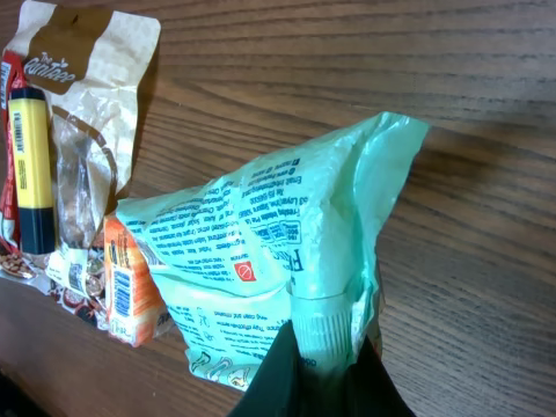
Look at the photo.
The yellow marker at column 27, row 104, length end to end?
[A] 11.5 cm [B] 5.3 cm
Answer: [A]
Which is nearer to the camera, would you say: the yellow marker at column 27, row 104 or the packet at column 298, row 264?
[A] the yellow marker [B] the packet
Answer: [B]
